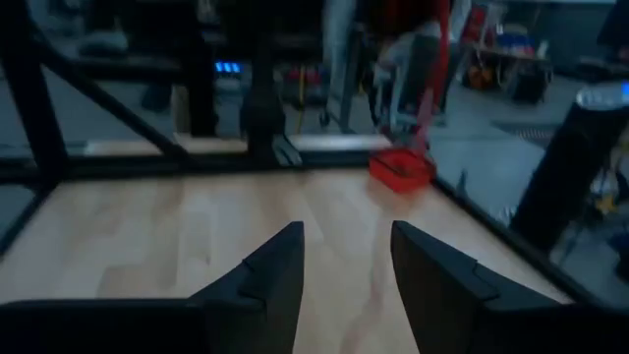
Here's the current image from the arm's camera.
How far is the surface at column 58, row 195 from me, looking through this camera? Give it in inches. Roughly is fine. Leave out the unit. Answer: 20
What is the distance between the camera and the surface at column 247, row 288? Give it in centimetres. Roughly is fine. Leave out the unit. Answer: 6
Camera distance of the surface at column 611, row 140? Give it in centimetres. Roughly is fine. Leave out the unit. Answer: 80
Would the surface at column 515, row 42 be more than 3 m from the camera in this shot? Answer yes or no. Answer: Yes
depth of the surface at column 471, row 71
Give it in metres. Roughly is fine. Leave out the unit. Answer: 5.41
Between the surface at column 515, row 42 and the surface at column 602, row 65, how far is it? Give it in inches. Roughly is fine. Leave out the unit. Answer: 131
